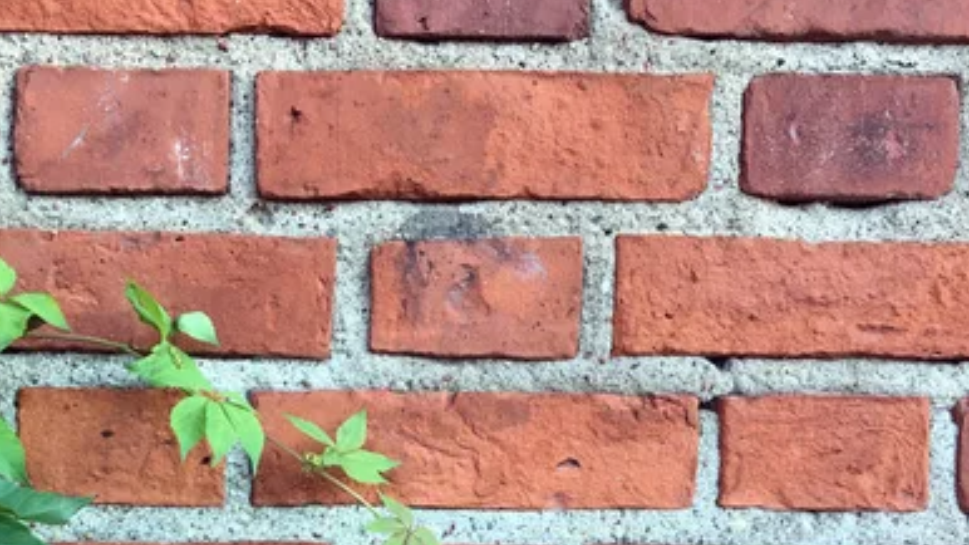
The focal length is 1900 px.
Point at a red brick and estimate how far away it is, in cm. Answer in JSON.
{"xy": [483, 136], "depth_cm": 100.9}
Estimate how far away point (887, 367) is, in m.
1.03
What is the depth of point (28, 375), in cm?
102.4
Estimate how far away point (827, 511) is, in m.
1.04
